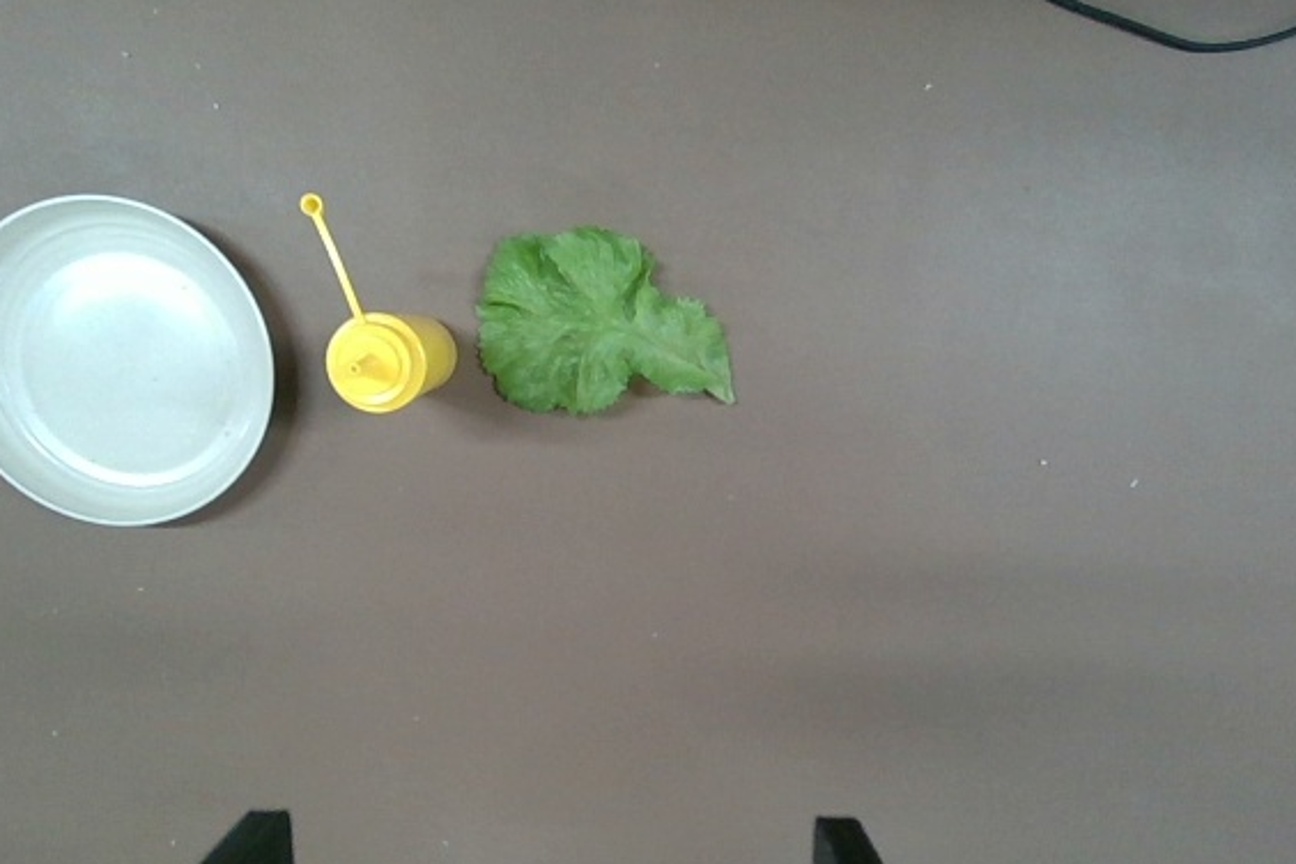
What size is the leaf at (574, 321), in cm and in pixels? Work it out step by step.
Physical size: about 14.1 cm
Edge pixels: (481, 329), (705, 310)
Size in the image = sqrt((705 - 481)^2 + (329 - 310)^2) = 225 px
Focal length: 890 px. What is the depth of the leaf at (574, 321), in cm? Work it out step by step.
Distance = focal length * physical size / size in the image = 890 * 14.1 / 225 = 55.8 cm
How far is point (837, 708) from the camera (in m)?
0.62
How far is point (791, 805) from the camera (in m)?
0.63
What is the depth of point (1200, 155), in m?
0.55
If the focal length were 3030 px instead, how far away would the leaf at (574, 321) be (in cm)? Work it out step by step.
Distance = focal length * physical size / size in the image = 3030 * 14.1 / 225 = 189.9 cm
